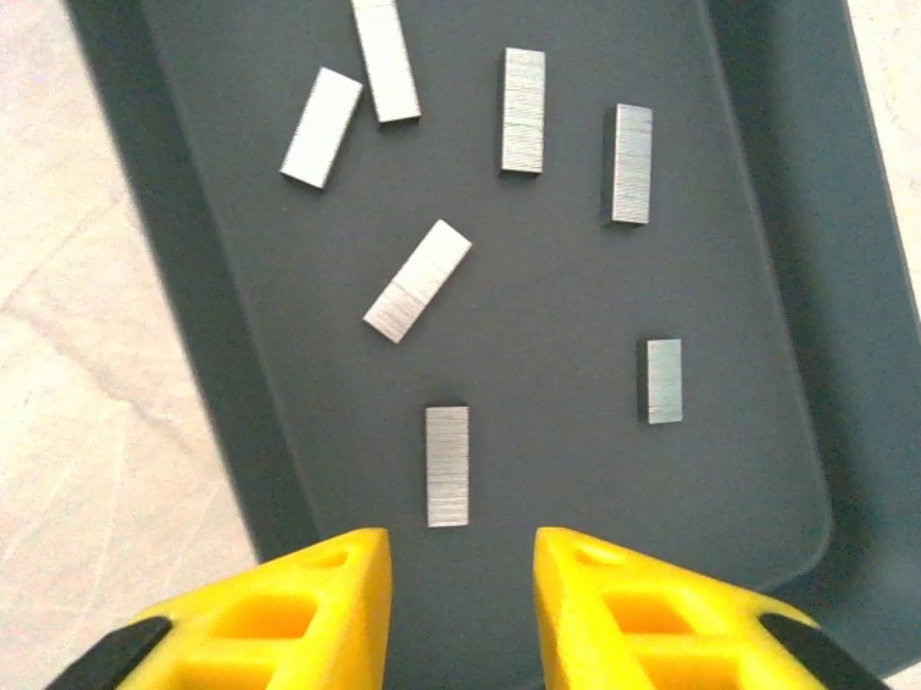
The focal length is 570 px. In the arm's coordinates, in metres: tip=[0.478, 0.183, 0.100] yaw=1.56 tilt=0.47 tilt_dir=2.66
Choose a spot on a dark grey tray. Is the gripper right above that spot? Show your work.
Dark grey tray: pixel (576, 289)
Spot straight below the gripper: (402, 454)
Gap right in the picture ~ 0.054 m
Gap up in the picture ~ 0.050 m
Picture right, in the arm's axes = (cos(yaw), sin(yaw)) = (cos(1.56), sin(1.56)) = (0.011, 1.000)
Picture up, in the arm's axes = (-sin(yaw), cos(yaw)) = (-1.000, 0.011)
Move = gap right * picture right + gap up * picture up = 0.054 * (0.011, 1.000) + 0.050 * (-1.000, 0.011) = (-0.049, 0.055) m
Target = tip + move = (0.478, 0.183) + (-0.049, 0.055) = (0.429, 0.238) m
Distance to move = sqrt((-0.049)**2 + 0.055**2) = 0.074 m
Lined up (within 0.02 m)? 0.074 >= 0.02, so no
